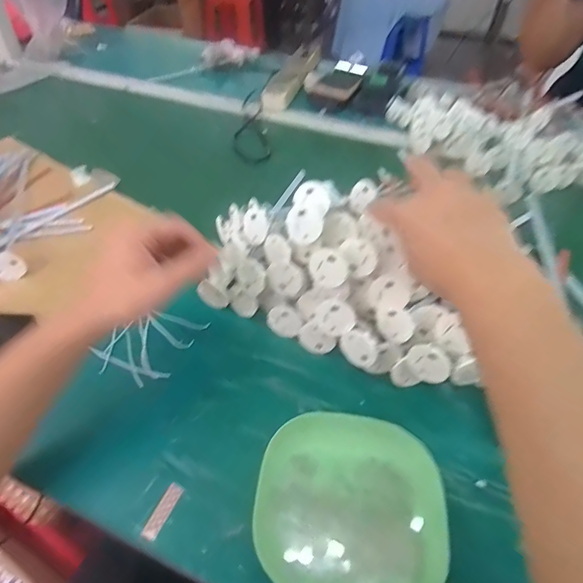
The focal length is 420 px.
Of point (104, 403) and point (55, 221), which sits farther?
point (55, 221)

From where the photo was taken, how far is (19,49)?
108.5cm

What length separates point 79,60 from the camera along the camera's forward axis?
1.088 metres

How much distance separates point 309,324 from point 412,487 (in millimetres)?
176

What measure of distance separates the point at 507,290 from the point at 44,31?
127.0cm

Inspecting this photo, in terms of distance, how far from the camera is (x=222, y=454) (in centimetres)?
37.6

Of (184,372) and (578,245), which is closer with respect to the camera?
(184,372)

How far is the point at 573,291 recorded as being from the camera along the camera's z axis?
0.505m

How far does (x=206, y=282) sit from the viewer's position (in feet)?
1.569

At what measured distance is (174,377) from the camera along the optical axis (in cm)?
42.8

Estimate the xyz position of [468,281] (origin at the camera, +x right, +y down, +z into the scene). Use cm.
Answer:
(11.8, -0.7, 29.4)

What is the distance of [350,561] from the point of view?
0.315 meters

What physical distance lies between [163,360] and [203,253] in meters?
0.148

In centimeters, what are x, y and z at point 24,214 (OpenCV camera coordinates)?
(-38.8, -11.1, 59.4)

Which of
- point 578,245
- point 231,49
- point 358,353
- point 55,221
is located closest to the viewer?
point 358,353

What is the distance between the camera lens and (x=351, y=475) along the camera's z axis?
0.361 metres

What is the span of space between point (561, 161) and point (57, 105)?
942mm

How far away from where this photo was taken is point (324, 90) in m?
0.882

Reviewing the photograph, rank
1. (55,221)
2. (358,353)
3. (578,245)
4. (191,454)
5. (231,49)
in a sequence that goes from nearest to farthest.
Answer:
(191,454) < (358,353) < (55,221) < (578,245) < (231,49)

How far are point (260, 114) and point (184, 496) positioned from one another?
0.741 m

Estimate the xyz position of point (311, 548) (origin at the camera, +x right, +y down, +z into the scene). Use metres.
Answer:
(0.015, 0.195, 0.318)

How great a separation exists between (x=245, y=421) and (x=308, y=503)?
0.092 metres

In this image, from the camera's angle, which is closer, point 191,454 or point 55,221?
point 191,454
